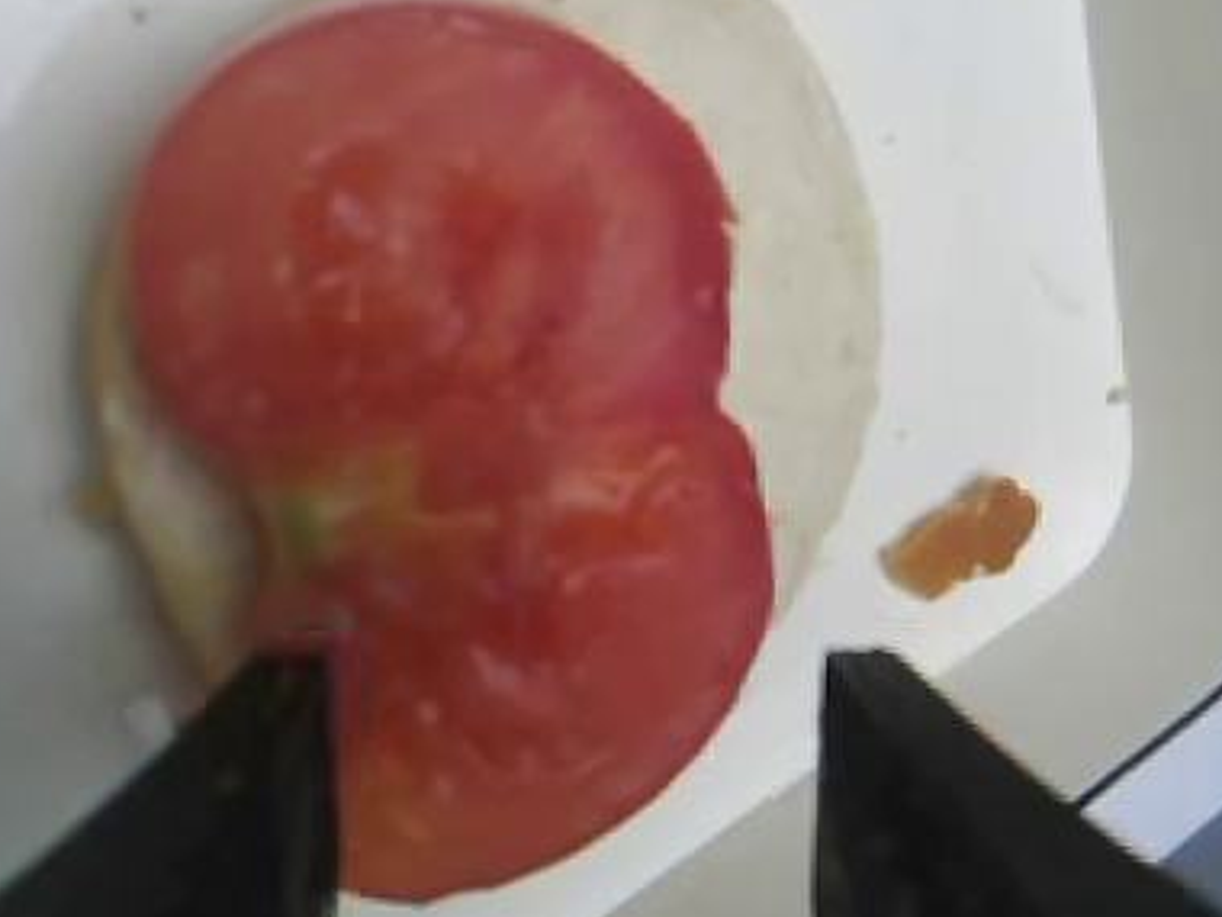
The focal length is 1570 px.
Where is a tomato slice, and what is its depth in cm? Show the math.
Position in the image: (419, 204)
Edge pixels: (129, 263), (718, 177)
Size in pixels = sqrt((718 - 129)^2 + (263 - 177)^2) = 595 px
Physical size: about 5.4 cm
Distance from the camera = focal length * physical size / size in pixels = 1570 * 5.4 / 595 = 14.2 cm
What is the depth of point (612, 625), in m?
0.15
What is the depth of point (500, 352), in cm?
13.8
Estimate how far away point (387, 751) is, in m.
0.14
